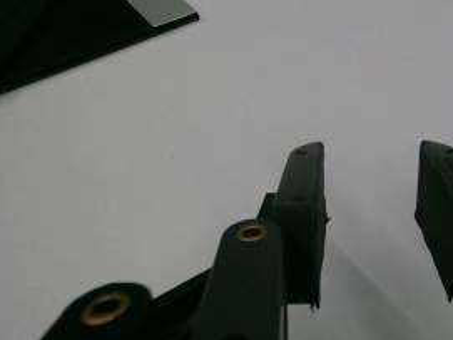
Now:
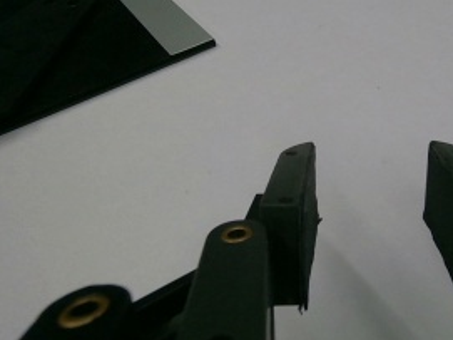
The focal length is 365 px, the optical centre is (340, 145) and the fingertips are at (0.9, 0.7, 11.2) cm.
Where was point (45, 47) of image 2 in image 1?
[23, 17]
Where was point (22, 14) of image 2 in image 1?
out of view
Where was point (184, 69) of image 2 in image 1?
[169, 42]
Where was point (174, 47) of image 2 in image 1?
[157, 19]
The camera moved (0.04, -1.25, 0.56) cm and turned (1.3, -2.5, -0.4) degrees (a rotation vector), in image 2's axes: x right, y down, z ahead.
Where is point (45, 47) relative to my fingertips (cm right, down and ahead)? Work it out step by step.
In image 1: (23, 17)
Lens distortion: small
Without the rotation = (23, 17) rotated by (-1.3, 2.5, 0.4) degrees = (53, 29)
Parallax in y = 29 − 47 = -18 px
Pixels from centre = 29 − 145 = -116 px
Depth = (focal length × move down − pixels from centre × move ahead) / parallax = (365 × (-1.25) − (-116) × 0.56) / (-18) = (-456.25 − (-64.96)) / (-18) = -391.29 / (-18) = 21.7 cm
Right of the camera ≈ -17.7 cm
Down from the camera ≈ -5.9 cm
From the fingertips = (right, down, depth) − fingertips = (-17.7, -5.9, 21.7) − (0.9, 0.7, 11.2) = (-18.6, -6.6, 10.5) cm
Between the fingers? no
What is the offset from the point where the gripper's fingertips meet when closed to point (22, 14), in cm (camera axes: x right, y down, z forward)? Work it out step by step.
In image 1: out of view, so can't triangulate
Depth ≈ 23.5 cm
Right of the camera ≈ -20.7 cm
Down from the camera ≈ -8.5 cm
From the fingertips = (right, down, depth) − fingertips = (-20.7, -8.5, 23.5) − (0.9, 0.7, 11.2) = (-21.6, -9.2, 12.3) cm
Between the fingers? no
